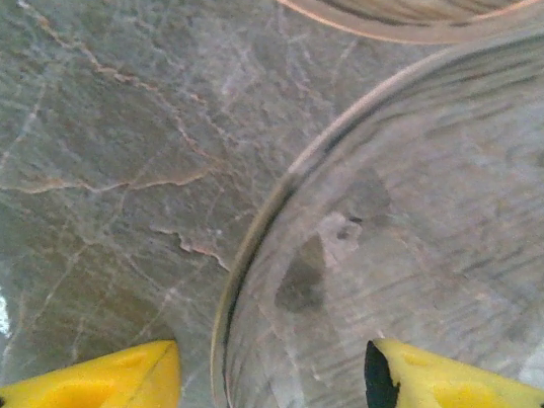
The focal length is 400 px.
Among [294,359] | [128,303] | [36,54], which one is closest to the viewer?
[36,54]

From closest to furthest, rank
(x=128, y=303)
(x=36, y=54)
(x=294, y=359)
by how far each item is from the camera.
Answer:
(x=36, y=54) < (x=128, y=303) < (x=294, y=359)

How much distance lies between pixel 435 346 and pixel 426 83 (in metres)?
0.083

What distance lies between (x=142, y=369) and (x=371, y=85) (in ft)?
0.239

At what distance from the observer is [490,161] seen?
103 mm

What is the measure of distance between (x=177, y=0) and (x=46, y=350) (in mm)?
72

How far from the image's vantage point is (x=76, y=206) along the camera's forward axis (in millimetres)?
71

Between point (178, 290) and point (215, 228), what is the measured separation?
0.053 feet

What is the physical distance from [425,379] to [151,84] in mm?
71

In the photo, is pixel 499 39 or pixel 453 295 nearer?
pixel 499 39

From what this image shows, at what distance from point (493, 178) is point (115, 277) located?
3.81 inches

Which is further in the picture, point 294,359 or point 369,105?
point 294,359

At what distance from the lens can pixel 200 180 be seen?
0.078m

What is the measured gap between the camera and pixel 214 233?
0.083 m

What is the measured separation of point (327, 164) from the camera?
0.087 m

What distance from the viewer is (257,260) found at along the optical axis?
0.294 feet

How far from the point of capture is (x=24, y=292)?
0.074 meters

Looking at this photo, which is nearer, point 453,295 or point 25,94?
point 25,94

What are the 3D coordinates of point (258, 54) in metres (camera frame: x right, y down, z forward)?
(-0.002, -0.027, 0.073)

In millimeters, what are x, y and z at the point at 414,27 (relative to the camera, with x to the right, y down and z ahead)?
(29, -36, 82)

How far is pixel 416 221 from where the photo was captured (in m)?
0.102

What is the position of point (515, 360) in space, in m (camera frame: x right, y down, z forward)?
(0.090, 0.058, 0.146)

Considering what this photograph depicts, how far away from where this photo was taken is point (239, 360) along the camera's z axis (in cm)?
9.9
